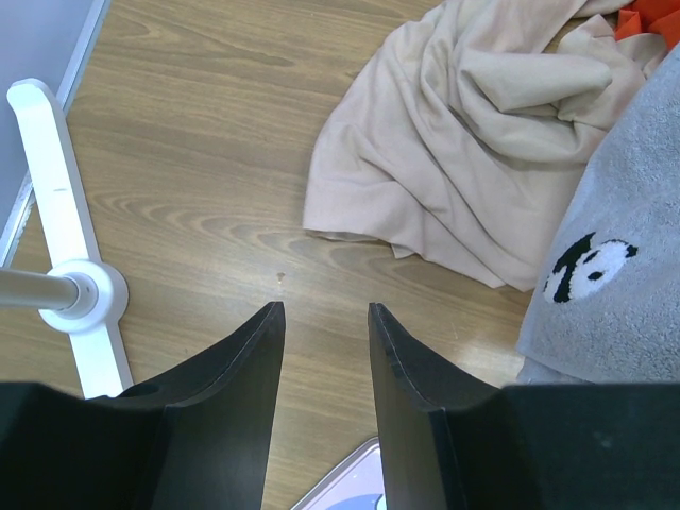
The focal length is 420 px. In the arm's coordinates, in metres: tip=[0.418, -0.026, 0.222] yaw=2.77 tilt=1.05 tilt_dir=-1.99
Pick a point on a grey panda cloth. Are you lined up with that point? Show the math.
Grey panda cloth: pixel (602, 316)
Going straight down, the gripper lands at: (319, 325)
Gap right in the picture ≈ 0.124 m
Gap up in the picture ≈ -0.001 m
Picture right, in the arm's axes = (cos(yaw), sin(yaw)) = (cos(2.77), sin(2.77)) = (-0.932, 0.363)
Picture up, in the arm's axes = (-sin(yaw), cos(yaw)) = (-0.363, -0.932)
Move = gap right × picture right + gap up × picture up = 0.124 × (-0.932, 0.363) + (-0.001) × (-0.363, -0.932) = (-0.115, 0.046) m
Goal = tip + move = (0.418, -0.026) + (-0.115, 0.046) = (0.303, 0.020) m
Length of the move = √((-0.115)² + 0.046²) = 0.124 m
Lined up (within 0.02 m)? 0.124 ≥ 0.02, so no
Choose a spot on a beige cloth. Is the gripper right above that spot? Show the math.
Beige cloth: pixel (452, 154)
Going straight down, the gripper lands at: (319, 325)
Gap right in the picture ≈ 0.108 m
Gap up in the picture ≈ 0.138 m
Picture right, in the arm's axes = (cos(yaw), sin(yaw)) = (cos(2.77), sin(2.77)) = (-0.932, 0.363)
Picture up, in the arm's axes = (-sin(yaw), cos(yaw)) = (-0.363, -0.932)
Move = gap right × picture right + gap up × picture up = 0.108 × (-0.932, 0.363) + 0.138 × (-0.363, -0.932) = (-0.151, -0.089) m
Goal = tip + move = (0.418, -0.026) + (-0.151, -0.089) = (0.267, -0.115) m
Length of the move = √((-0.151)² + (-0.089)²) = 0.175 m
Lined up (within 0.02 m)? 0.175 ≥ 0.02, so no
